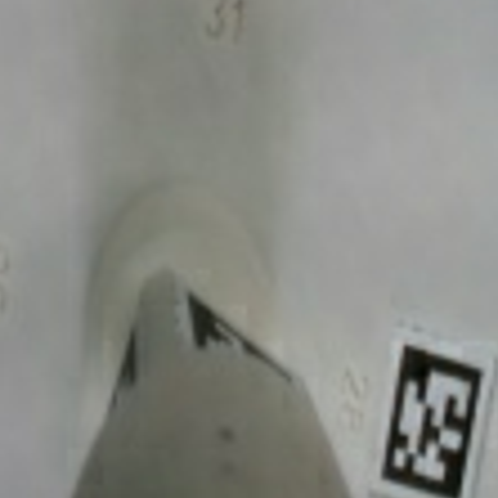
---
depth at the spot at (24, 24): 15 cm
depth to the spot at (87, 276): 16 cm
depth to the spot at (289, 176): 16 cm
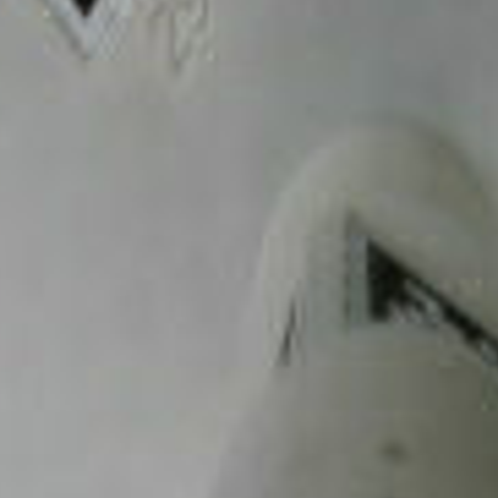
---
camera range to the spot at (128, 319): 14 cm
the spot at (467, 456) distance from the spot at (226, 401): 8 cm
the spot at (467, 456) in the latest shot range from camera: 7 cm
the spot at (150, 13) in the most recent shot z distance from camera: 14 cm
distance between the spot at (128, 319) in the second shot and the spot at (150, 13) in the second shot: 3 cm
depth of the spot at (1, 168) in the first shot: 15 cm
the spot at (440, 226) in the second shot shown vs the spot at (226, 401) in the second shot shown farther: the spot at (226, 401) in the second shot shown
